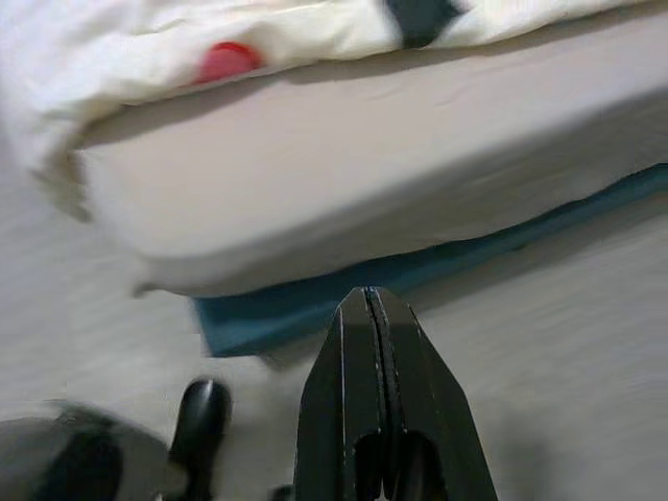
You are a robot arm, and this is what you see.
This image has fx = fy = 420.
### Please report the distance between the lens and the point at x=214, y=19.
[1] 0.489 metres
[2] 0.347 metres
[2] 0.347 metres

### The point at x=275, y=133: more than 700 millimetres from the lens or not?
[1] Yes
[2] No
[2] No

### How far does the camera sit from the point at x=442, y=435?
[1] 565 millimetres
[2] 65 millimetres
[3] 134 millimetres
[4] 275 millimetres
[2] 65 millimetres

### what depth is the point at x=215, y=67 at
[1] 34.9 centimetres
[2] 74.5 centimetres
[1] 34.9 centimetres

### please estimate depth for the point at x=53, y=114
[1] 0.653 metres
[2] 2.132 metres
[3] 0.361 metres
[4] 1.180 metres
[3] 0.361 metres

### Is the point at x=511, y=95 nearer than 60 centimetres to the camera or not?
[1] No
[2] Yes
[2] Yes

